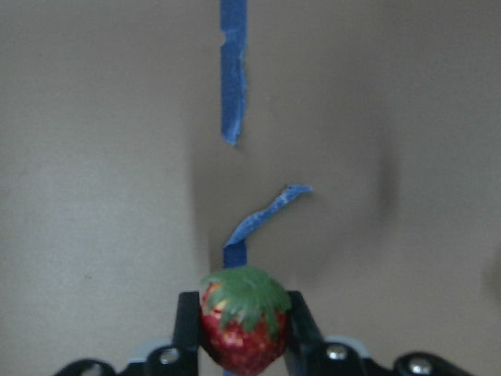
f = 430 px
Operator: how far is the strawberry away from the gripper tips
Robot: About 3.4 cm
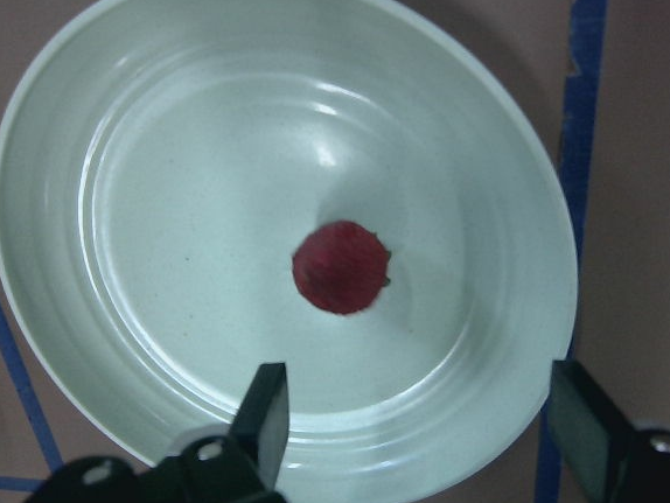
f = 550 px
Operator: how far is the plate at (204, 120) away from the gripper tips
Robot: About 10.9 cm
